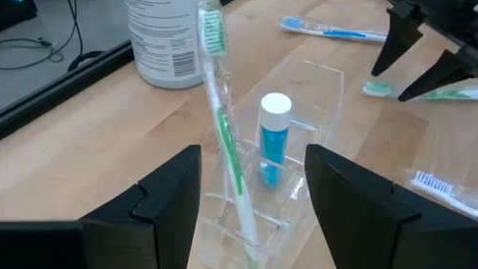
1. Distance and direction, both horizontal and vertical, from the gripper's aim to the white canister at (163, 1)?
To face the white canister at (163, 1) head-on, the hand should translate 2.7 in left and 1.7 in up.
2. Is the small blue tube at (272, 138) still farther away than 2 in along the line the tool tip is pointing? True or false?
true
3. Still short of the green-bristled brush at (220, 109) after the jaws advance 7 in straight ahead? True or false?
false
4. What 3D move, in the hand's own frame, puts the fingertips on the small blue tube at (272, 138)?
The fingertips will meet the small blue tube at (272, 138) after a gripper-frame move of 1.1 in right, 2.1 in down and 4.7 in forward.
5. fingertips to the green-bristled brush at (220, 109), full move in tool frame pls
Using the gripper's own axes, the move from the fingertips to the green-bristled brush at (220, 109) is 0.5 in left, 0.9 in down and 3.9 in forward.
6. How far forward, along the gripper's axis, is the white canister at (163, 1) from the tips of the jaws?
Counting only the direction the gripper points, the white canister at (163, 1) is ahead of the jaw tips by 8.6 in.
